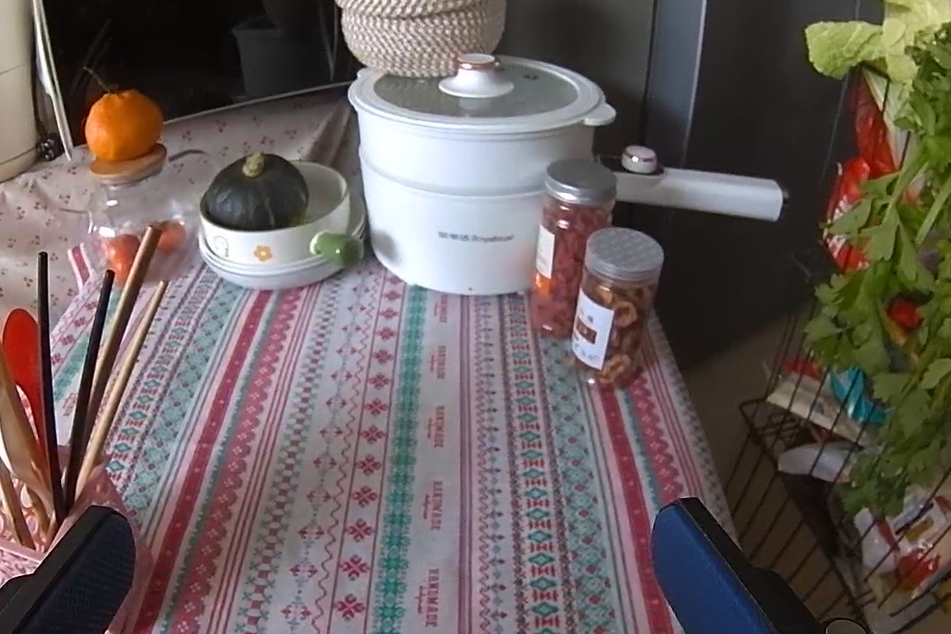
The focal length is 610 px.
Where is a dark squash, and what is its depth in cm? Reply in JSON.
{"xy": [259, 191], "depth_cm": 56.8}
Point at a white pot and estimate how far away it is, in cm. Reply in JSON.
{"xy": [457, 244], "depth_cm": 53.8}
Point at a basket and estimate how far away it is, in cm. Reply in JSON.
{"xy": [416, 7], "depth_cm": 49.6}
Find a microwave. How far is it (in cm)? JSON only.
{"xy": [199, 7], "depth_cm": 62.3}
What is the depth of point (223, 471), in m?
0.426
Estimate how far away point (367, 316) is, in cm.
56.9
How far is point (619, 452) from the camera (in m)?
0.427
